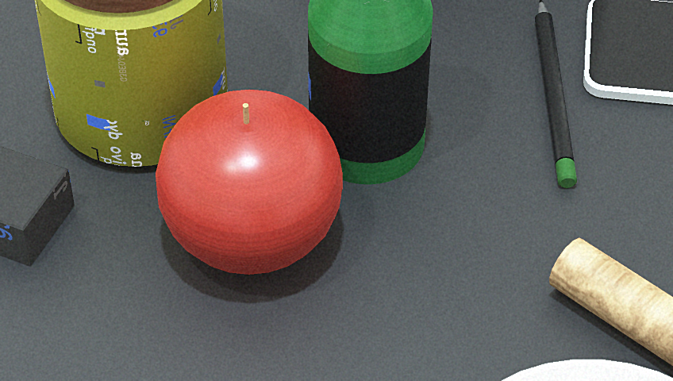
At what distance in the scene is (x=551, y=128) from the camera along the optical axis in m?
0.812

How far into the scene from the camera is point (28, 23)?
868 millimetres

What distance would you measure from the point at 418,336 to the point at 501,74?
0.169m

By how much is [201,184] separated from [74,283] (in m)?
0.088

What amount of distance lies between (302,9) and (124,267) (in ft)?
0.617

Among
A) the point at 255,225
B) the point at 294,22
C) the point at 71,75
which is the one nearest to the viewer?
the point at 255,225

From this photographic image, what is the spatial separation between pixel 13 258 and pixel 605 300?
10.38 inches

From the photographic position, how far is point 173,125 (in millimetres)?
781

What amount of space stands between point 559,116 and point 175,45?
0.631ft

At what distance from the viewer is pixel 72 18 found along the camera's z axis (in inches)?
28.85

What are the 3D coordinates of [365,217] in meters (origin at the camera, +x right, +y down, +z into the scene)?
(0.013, 0.012, 0.783)

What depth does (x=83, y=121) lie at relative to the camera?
78.1 centimetres

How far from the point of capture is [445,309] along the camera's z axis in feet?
2.454

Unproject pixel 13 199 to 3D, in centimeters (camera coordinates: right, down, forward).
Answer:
(-14.3, 0.4, 75.5)

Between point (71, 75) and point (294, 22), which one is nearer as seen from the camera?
point (71, 75)

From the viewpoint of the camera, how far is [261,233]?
0.713m

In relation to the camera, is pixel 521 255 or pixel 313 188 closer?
pixel 313 188

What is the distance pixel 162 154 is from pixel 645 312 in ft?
0.713

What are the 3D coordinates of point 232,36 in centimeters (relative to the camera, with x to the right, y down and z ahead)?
(-5.3, -7.8, 86.2)

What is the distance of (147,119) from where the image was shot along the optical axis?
772mm

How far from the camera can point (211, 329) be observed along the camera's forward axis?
0.740m

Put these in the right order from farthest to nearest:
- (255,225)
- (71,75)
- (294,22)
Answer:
(294,22) → (71,75) → (255,225)
